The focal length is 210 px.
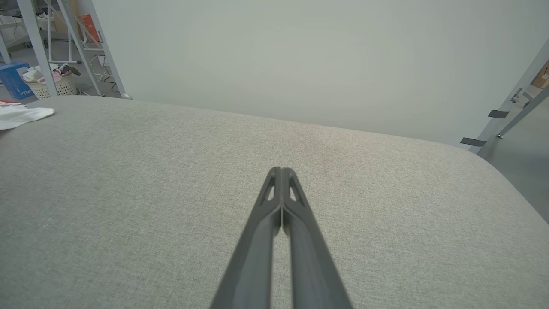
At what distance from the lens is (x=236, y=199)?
265 millimetres

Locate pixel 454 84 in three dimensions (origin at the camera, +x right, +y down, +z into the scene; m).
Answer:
(0.440, -0.168, 0.497)

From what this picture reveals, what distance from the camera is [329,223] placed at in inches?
9.74

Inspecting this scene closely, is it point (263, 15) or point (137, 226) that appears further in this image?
point (263, 15)

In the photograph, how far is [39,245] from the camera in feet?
0.688

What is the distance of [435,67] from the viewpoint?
1.594 feet

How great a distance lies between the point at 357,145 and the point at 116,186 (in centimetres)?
38.2

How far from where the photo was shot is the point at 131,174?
0.288m

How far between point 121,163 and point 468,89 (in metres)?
0.742

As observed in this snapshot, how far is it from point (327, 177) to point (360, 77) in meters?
0.361

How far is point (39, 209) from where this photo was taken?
241 mm

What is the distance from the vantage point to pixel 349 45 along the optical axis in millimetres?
504

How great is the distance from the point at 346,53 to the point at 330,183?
0.377 metres

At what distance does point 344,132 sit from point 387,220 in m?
0.224

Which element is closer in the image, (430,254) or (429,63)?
(430,254)

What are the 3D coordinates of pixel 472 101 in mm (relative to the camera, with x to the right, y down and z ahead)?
(499, -130, 508)

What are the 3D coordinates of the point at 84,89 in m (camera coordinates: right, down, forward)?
(-1.254, -0.426, 1.358)

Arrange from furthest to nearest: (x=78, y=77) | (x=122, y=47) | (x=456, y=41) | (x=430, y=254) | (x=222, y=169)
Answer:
(x=78, y=77), (x=122, y=47), (x=456, y=41), (x=222, y=169), (x=430, y=254)

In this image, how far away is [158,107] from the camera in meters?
0.466

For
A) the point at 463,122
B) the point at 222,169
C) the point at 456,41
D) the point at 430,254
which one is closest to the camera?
the point at 430,254

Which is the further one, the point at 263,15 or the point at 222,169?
the point at 263,15

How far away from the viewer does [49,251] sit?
20.6cm

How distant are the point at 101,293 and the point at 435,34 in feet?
2.271
